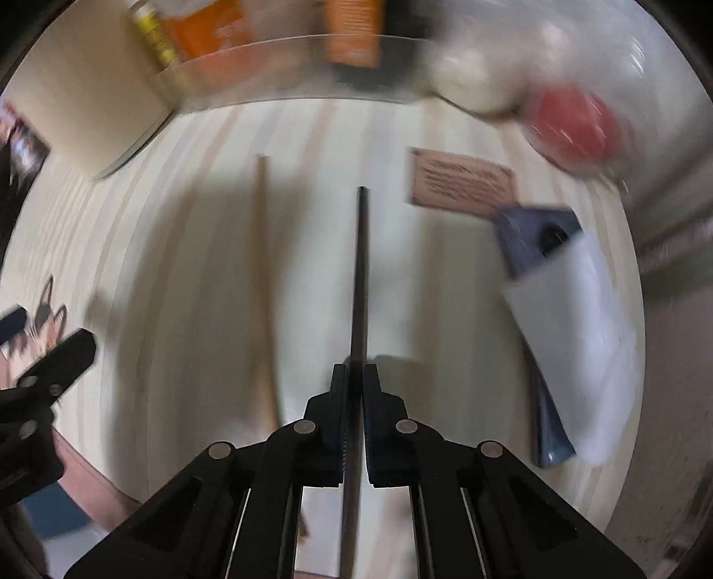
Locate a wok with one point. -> There isn't a wok in this view.
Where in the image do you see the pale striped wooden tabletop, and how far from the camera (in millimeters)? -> (178, 267), 125 millimeters
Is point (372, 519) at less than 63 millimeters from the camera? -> No
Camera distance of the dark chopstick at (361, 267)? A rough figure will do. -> 121 millimeters
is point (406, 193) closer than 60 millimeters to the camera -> No
